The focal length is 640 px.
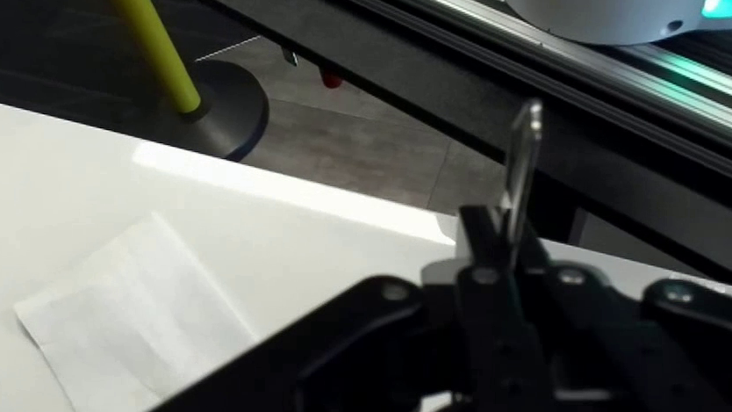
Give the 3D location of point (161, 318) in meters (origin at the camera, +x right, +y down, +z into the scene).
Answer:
(-0.099, 0.055, 0.318)

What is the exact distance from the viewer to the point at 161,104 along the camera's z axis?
163.8 cm

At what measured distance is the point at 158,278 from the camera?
330mm

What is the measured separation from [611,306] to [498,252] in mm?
29

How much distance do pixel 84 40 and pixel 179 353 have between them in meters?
1.747

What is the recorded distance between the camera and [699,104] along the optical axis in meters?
0.355

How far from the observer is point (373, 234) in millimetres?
332

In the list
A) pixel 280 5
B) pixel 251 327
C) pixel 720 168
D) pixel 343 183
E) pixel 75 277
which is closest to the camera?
pixel 251 327

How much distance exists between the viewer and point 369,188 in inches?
57.24

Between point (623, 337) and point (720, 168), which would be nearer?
point (623, 337)

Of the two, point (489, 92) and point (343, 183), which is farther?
point (343, 183)

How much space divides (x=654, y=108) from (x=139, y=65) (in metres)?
1.596

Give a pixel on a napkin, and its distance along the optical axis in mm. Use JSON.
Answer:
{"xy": [143, 322], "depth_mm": 318}

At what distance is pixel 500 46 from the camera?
0.427m

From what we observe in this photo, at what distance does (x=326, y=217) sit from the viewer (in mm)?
341

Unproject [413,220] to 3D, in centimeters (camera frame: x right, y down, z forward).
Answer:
(2.5, 0.7, 33.4)

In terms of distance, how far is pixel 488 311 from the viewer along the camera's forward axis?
113 millimetres

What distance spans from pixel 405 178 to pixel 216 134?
0.476 metres
